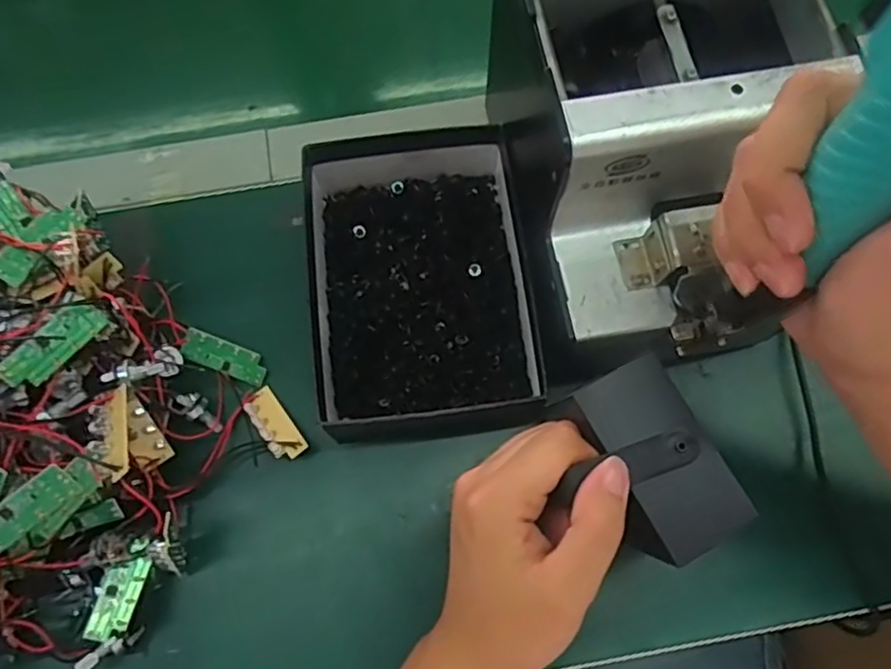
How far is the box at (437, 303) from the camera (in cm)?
36.5
